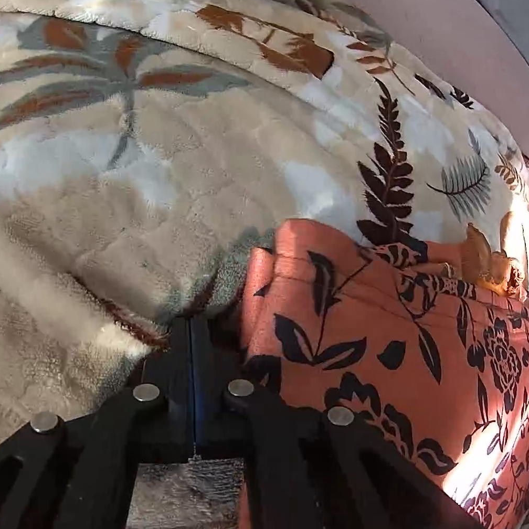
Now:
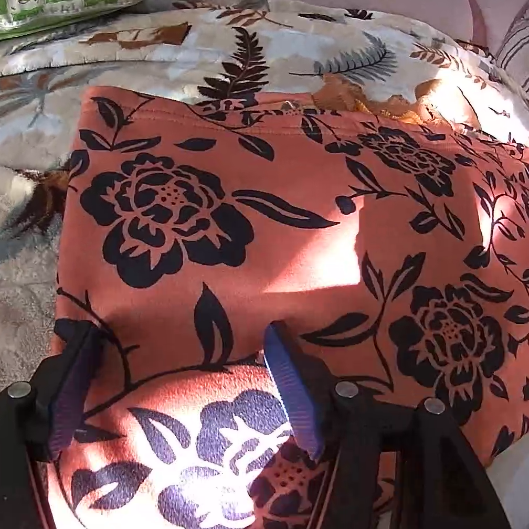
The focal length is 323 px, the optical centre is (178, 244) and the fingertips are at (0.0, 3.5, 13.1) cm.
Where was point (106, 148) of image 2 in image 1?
[307, 361]
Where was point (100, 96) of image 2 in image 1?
[320, 253]
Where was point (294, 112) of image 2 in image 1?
[451, 285]
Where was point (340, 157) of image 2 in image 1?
[475, 375]
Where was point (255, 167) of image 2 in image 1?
[428, 394]
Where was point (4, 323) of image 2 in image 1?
out of view
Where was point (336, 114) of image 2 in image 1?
[475, 295]
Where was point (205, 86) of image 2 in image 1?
[365, 187]
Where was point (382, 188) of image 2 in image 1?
[487, 417]
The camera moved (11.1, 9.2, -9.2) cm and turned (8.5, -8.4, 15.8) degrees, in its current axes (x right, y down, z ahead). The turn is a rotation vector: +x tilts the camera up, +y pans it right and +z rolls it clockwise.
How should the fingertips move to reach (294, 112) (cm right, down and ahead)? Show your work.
In image 1: (451, 285)
Lens distortion: too large to triangulate
Estimated depth ≈ 21.1 cm
Right of the camera ≈ 8.4 cm
Down from the camera ≈ -9.7 cm
From the fingertips = (right, down, depth) - fingertips = (8.4, -9.7, 21.1) - (0.0, 3.5, 13.1) = (8.4, -13.2, 8.0) cm
Between the fingers? no
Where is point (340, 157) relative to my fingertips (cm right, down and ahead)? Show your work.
In image 1: (475, 375)
Lens distortion: too large to triangulate
Estimated depth ≈ 17.1 cm
Right of the camera ≈ 9.7 cm
Down from the camera ≈ -5.2 cm
From the fingertips = (right, down, depth) - fingertips = (9.7, -5.2, 17.1) - (0.0, 3.5, 13.1) = (9.7, -8.7, 4.0) cm
Between the fingers? no
